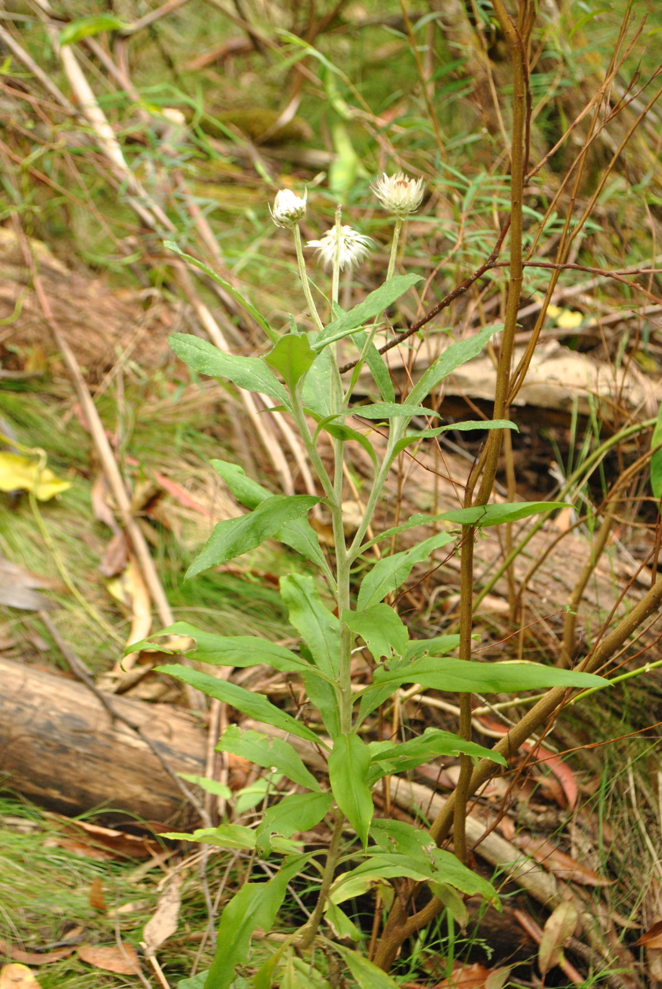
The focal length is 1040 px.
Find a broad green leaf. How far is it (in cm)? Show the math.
Pixel: (484, 675)
Edges: (373, 673), (607, 681)
Span in the image = √((607 - 373)² + (681 - 673)²) = 234 px
True span ≈ 8.7 cm
Distance = focal length · true span / span in the image = 1040 · 8.7 / 234 = 38.7 cm
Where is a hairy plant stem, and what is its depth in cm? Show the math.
Pixel: (324, 882)
Edges: (307, 946), (342, 813)
Span in the image = √((342 - 307)² + (946 - 813)²) = 138 px
True span ≈ 5.9 cm
Distance = focal length · true span / span in the image = 1040 · 5.9 / 138 = 44.5 cm
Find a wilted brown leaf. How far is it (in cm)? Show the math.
Pixel: (556, 936)
Edges: (542, 974), (569, 903)
Span in the image = √((569 - 542)² + (974 - 903)²) = 76 px
True span ≈ 3.6 cm
Distance = focal length · true span / span in the image = 1040 · 3.6 / 76 = 49.3 cm
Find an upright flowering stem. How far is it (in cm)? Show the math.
Pixel: (305, 278)
Edges: (294, 225), (320, 330)
Span in the image = √((320 - 294)² + (330 - 225)²) = 108 px
True span ≈ 4.1 cm
Distance = focal length · true span / span in the image = 1040 · 4.1 / 108 = 39.5 cm
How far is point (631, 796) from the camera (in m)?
0.54
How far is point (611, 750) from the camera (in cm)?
55.8
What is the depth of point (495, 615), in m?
0.64
